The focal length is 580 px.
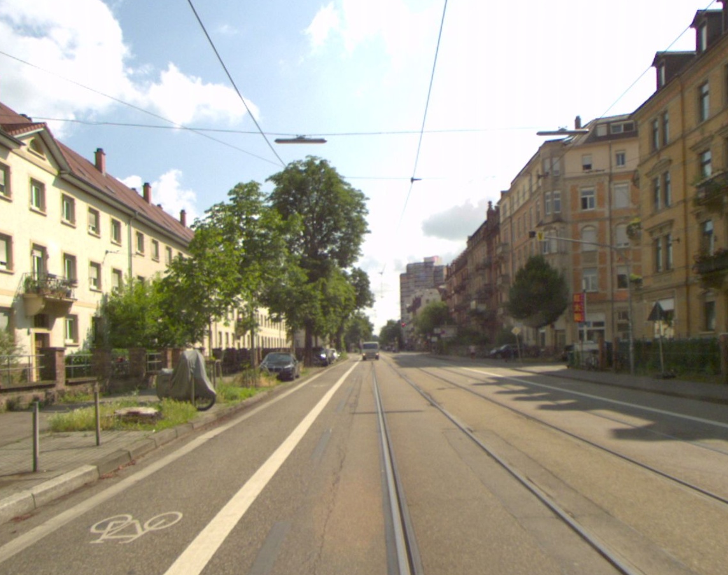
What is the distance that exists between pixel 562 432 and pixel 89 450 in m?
8.08

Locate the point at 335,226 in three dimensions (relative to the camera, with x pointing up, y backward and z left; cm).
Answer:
(414, -4175, 209)

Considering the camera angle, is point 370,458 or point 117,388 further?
point 117,388

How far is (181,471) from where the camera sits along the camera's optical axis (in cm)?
824

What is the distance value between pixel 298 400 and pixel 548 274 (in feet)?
116

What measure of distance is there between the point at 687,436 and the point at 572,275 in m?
47.1

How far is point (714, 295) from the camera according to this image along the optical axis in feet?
96.7

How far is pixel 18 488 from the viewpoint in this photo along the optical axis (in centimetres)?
691

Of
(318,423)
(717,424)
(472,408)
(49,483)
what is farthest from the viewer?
(472,408)

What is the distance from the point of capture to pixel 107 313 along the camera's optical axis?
32.6 meters

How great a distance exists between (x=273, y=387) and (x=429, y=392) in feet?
22.3

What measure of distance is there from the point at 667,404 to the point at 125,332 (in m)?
28.0

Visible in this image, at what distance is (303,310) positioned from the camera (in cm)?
3749

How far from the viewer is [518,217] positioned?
67590 millimetres

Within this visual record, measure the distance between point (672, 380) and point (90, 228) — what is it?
2862cm

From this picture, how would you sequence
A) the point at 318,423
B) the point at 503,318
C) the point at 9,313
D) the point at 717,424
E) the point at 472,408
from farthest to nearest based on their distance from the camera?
1. the point at 503,318
2. the point at 9,313
3. the point at 472,408
4. the point at 318,423
5. the point at 717,424

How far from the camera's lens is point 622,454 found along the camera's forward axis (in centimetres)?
807

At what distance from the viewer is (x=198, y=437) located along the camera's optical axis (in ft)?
36.9

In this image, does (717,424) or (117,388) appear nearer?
(717,424)

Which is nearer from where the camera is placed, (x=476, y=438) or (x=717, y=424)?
(x=476, y=438)

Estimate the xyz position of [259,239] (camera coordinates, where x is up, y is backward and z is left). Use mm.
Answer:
(1825, -23694, 4203)

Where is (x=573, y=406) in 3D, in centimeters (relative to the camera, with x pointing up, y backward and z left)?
(-299, -1416, -520)

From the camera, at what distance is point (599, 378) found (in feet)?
75.6
